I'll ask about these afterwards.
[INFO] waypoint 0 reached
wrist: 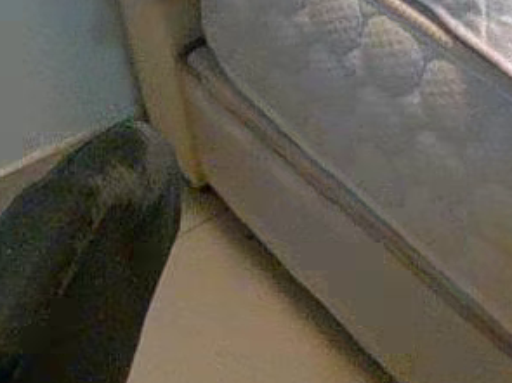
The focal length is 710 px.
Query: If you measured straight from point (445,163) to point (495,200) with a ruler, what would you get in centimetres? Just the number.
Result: 5.3
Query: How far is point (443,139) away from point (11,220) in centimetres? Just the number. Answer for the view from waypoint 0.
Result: 47.3
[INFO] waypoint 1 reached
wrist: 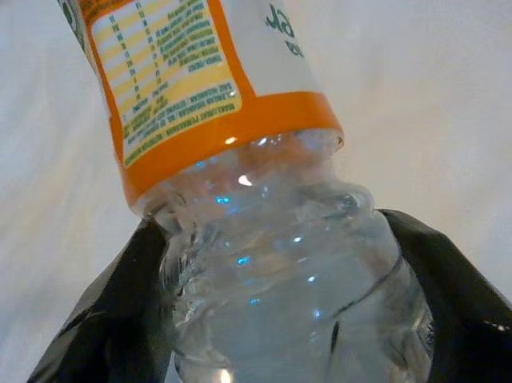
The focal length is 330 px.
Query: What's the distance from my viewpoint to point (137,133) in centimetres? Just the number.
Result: 7.0
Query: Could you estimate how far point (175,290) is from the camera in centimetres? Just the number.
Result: 7.4
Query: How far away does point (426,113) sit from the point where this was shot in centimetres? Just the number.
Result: 15.9
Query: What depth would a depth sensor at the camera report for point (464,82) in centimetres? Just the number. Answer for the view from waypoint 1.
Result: 16.8
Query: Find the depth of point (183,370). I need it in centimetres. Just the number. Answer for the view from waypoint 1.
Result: 7.4
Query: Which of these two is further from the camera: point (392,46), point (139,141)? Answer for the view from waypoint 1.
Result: point (392,46)
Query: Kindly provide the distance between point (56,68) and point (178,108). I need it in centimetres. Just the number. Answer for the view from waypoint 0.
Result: 17.3
